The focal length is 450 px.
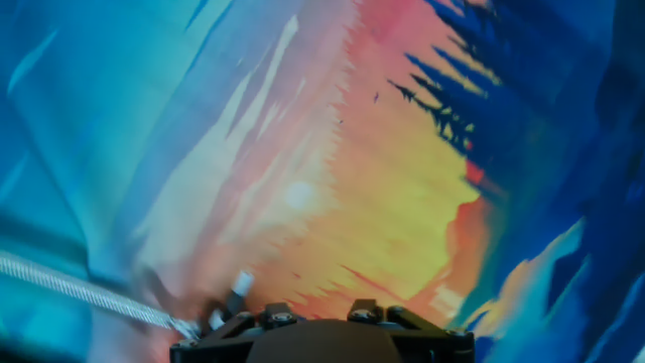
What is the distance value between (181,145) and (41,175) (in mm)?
97

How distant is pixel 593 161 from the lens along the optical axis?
1.310 feet

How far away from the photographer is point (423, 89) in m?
0.359

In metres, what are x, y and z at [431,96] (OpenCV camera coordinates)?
(0.084, -0.073, 0.361)

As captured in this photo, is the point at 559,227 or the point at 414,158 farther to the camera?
the point at 559,227

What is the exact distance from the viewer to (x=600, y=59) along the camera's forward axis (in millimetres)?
381

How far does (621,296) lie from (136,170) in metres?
0.445

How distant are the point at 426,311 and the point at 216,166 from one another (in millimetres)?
221

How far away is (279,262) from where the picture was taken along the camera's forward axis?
1.196ft

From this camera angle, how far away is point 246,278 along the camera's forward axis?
1.184ft

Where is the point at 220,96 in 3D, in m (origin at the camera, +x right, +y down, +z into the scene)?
(-0.076, -0.066, 0.329)

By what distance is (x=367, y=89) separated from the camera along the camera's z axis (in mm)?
350

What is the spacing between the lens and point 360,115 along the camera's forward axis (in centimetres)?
35.3

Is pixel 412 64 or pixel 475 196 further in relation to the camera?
pixel 475 196

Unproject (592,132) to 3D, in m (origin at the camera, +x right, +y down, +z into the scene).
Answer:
(0.229, -0.048, 0.394)

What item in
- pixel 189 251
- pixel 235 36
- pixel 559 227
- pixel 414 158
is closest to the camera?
pixel 235 36

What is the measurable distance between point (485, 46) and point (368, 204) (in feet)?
0.507

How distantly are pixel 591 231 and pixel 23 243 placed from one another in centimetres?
46.4

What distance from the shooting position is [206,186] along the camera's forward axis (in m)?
0.339

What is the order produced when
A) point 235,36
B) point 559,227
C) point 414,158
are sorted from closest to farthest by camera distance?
point 235,36, point 414,158, point 559,227

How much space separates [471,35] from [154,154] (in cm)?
25.6

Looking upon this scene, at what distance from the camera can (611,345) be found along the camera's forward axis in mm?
442

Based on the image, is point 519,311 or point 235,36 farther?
point 519,311
